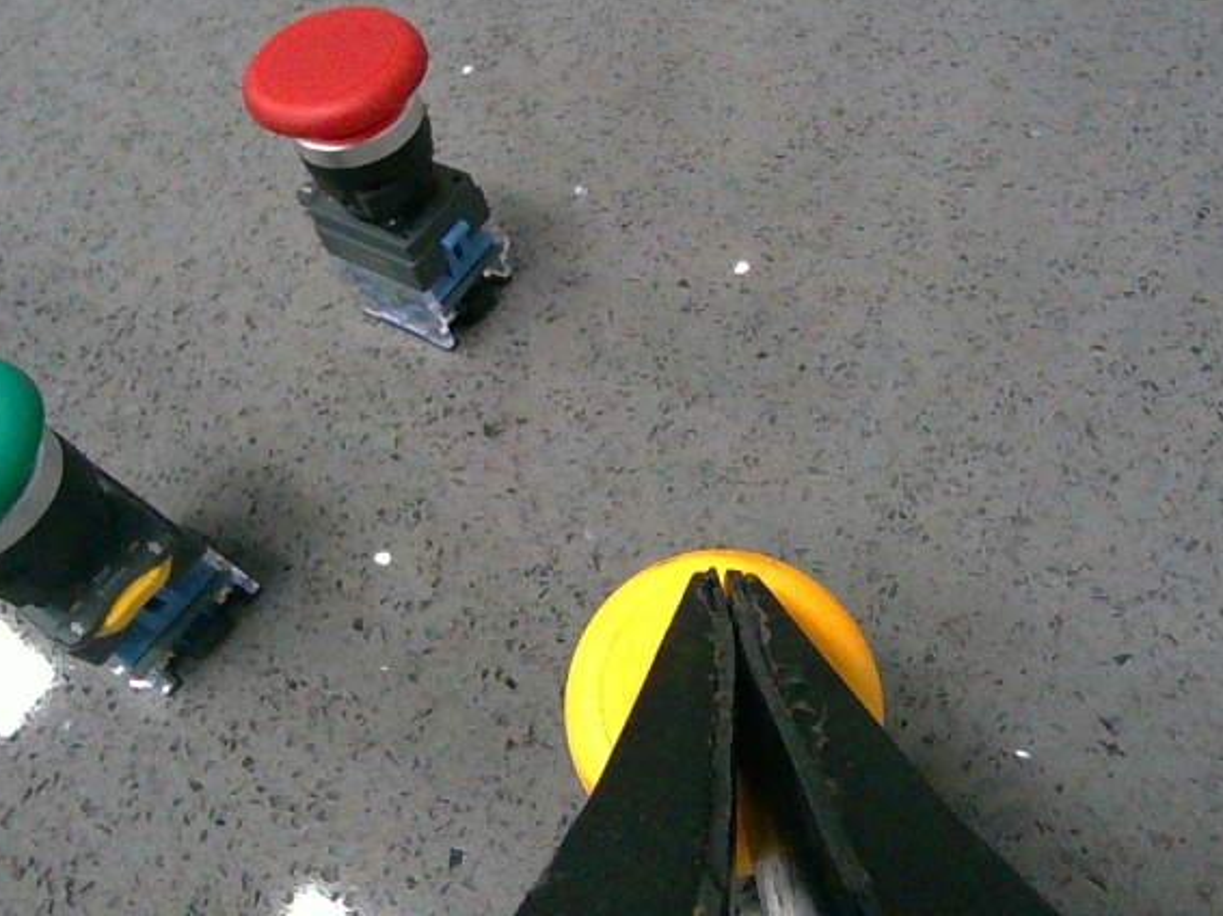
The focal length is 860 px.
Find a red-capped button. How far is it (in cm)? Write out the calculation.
Pixel: (331, 78)
Edge pixels: (247, 75), (424, 75)
Apparent size = 424 - 247 = 177 px
True size ~ 3.8 cm
Distance = focal length * true size / apparent size = 860 * 3.8 / 177 = 18.5 cm
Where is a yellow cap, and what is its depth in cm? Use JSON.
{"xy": [619, 644], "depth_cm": 10.7}
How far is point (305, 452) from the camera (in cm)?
21.7
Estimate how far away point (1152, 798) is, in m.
0.157
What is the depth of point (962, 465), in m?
0.195
